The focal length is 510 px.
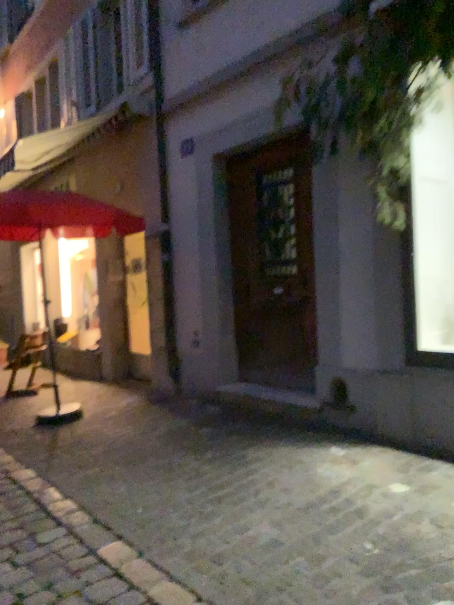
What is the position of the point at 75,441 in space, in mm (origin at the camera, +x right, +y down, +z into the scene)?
(-1190, 1157, 4016)

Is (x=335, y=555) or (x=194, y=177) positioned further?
(x=194, y=177)

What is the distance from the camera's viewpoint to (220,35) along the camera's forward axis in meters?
4.72

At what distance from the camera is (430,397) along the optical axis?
3.27m

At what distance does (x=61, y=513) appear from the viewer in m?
2.85

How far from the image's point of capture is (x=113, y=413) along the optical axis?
15.4 ft

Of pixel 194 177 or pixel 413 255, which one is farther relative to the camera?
pixel 194 177

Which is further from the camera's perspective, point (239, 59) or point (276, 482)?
point (239, 59)

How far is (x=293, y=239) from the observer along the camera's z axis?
4.39 m

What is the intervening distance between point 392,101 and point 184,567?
2820 millimetres

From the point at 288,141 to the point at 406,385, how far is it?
2287 millimetres

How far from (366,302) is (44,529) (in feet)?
8.10

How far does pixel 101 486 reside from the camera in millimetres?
3131

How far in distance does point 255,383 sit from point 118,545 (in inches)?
98.7

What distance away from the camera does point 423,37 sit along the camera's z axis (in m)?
2.89

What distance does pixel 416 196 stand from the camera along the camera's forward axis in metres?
3.68

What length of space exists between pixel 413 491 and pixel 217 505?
1054 mm

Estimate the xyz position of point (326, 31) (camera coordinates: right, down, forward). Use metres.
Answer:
(0.73, -1.94, 3.70)

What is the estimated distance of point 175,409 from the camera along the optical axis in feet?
15.3

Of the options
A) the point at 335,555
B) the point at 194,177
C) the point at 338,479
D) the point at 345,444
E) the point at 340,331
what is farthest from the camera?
the point at 194,177

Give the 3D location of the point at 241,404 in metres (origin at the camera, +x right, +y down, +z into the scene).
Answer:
(0.14, 0.98, 4.59)

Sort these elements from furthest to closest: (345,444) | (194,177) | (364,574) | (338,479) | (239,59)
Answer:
(194,177), (239,59), (345,444), (338,479), (364,574)

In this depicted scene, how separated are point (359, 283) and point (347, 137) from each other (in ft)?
3.44
